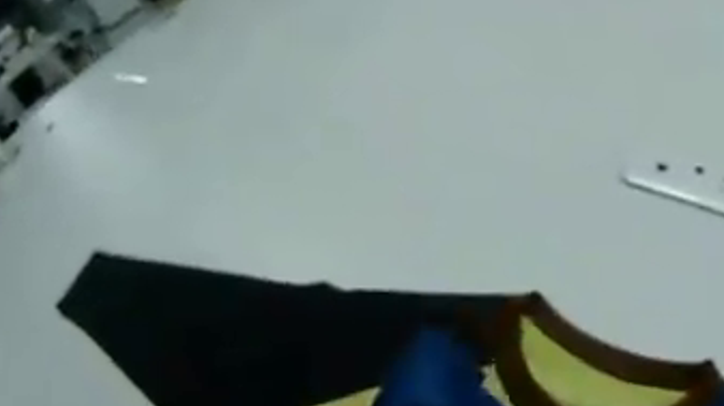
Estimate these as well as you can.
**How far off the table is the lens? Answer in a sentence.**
It's 24.7 cm up.

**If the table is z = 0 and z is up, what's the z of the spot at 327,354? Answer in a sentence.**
Its height is 0.0 cm.

